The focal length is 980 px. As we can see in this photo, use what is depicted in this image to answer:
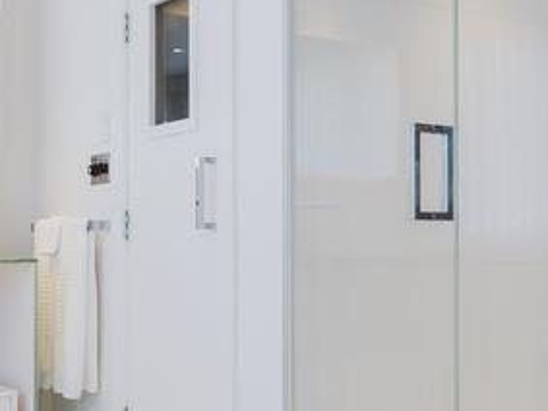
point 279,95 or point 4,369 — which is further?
point 4,369

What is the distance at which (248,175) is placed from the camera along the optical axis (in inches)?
123

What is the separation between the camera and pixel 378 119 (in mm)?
2892

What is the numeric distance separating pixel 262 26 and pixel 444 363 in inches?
46.4

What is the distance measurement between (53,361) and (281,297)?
5.01 ft

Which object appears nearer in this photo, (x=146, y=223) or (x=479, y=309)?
(x=479, y=309)

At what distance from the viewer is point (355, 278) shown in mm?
2873

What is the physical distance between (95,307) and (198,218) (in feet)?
2.69

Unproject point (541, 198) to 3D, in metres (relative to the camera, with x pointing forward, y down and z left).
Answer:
(3.08, -0.02, -0.82)

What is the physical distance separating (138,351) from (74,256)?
51 cm

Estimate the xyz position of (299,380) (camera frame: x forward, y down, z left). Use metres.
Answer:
(2.94, 0.53, -0.08)

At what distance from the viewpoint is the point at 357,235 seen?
2883 millimetres

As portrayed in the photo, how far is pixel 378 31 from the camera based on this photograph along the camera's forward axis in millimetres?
2918

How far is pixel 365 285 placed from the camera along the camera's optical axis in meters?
2.87

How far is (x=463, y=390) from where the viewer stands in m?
2.77

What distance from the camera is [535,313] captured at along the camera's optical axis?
9.57 feet

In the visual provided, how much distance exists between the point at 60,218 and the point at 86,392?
730 mm

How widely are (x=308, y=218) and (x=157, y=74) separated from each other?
3.28 feet

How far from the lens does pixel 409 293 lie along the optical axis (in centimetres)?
283

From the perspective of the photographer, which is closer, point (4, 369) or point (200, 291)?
point (200, 291)

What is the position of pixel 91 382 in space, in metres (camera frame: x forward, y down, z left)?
(3.84, 0.70, 0.72)
